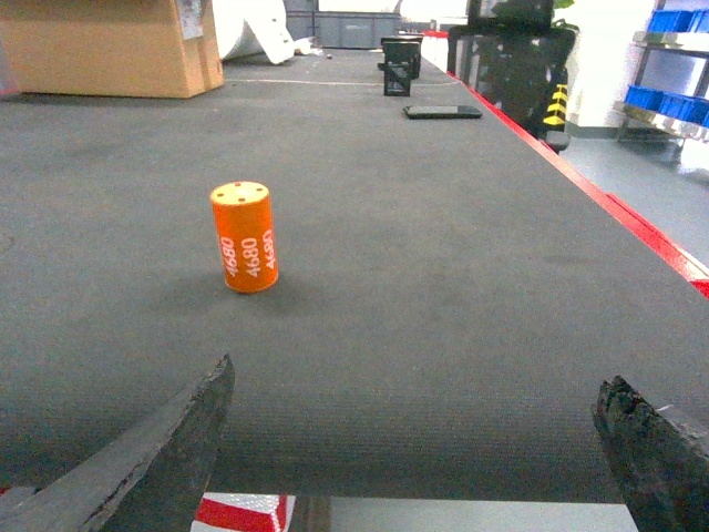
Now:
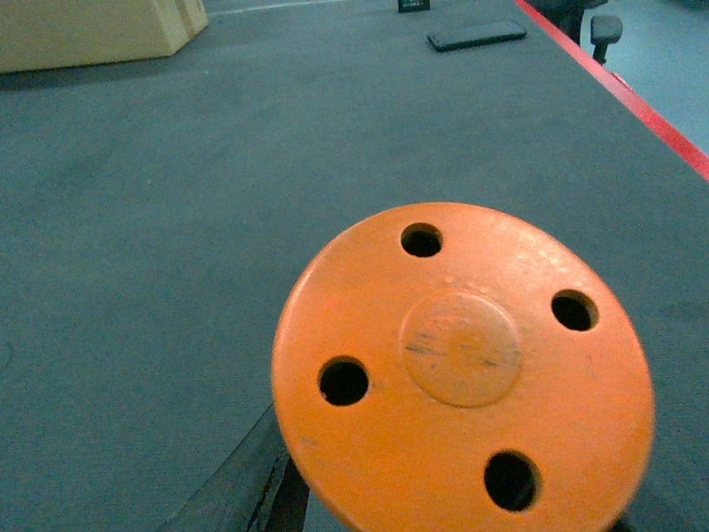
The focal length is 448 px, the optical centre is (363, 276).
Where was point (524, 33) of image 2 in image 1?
[480, 115]
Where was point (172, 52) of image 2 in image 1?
[189, 96]
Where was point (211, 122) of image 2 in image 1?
[212, 137]
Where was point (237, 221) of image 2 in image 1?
hidden
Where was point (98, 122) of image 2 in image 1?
[115, 128]
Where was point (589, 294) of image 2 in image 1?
moved
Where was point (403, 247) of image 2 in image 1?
moved
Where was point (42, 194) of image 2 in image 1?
[57, 162]
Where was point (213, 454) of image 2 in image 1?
[173, 302]
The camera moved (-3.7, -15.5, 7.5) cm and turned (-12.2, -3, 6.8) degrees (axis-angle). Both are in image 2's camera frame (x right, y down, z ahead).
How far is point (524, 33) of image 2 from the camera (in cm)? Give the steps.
Match in image 1: (480, 115)
Lens distortion: small
With the camera's turn undone = (480, 115) rotated by (12.2, 3, -6.8) degrees = (492, -24)
Disparity in y = -24 - 33 = -57 px
Pixels from centre = -24 - 276 = -300 px
Depth = (focal length * move down - pixels from centre * move ahead) / disparity = (448 * (-15.5) - (-300) * 7.5) / (-57) = (-6944 - (-2250)) / (-57) = -4694 / (-57) = 82.4 cm
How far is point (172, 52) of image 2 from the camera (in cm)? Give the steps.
Match in image 1: (189, 96)
Lens distortion: small
With the camera's turn undone = (189, 96) rotated by (12.2, 3, -6.8) degrees = (170, 2)
Disparity in y = 2 - 52 = -50 px
Pixels from centre = 2 - 276 = -274 px
Depth = (focal length * move down - pixels from centre * move ahead) / disparity = (448 * (-15.5) - (-274) * 7.5) / (-50) = (-6944 - (-2055)) / (-50) = -4889 / (-50) = 97.8 cm
